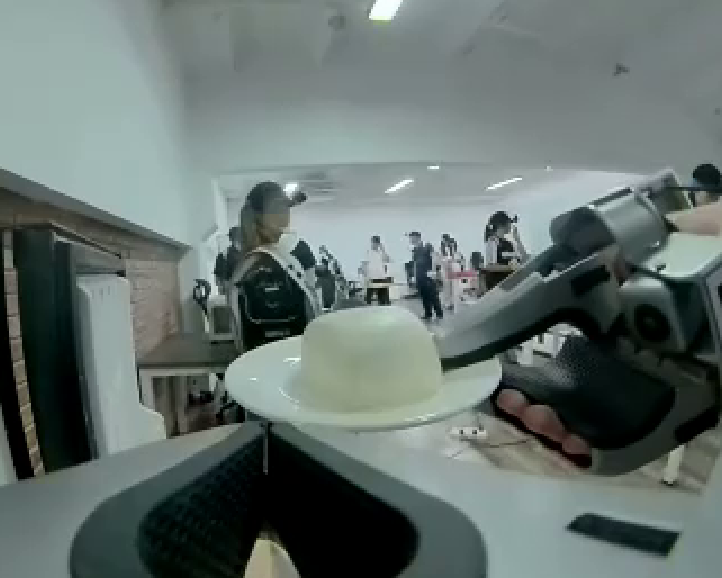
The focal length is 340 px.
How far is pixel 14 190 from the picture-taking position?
0.478 metres

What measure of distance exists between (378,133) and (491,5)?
157.0cm

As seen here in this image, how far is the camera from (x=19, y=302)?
143mm

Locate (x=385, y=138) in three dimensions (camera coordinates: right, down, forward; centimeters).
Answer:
(27.9, -141.7, 312.6)

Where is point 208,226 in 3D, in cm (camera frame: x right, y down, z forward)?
(-130.6, -54.8, 270.2)

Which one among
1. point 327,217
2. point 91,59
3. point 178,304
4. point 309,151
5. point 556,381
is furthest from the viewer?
point 327,217

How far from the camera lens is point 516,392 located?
0.190m

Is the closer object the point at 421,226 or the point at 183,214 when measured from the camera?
the point at 183,214

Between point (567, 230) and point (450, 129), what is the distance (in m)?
3.582

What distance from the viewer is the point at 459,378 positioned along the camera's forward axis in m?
0.190

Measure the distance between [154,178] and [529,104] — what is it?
4.002 m

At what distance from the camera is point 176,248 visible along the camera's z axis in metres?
2.422

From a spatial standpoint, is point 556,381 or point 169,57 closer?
point 556,381

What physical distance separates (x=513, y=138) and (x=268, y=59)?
2702mm

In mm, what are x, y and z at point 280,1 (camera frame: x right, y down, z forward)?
(-437, -1983, 1850)

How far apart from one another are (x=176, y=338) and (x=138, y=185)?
113.1 centimetres

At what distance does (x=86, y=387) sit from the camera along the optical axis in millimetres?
183

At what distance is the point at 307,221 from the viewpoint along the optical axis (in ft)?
15.833

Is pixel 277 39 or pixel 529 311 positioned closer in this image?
pixel 529 311

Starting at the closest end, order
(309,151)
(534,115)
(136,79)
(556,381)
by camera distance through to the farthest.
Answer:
1. (556,381)
2. (136,79)
3. (309,151)
4. (534,115)

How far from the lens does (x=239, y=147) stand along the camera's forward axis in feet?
8.791

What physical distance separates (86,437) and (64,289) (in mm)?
106

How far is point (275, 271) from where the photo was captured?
1.222 meters
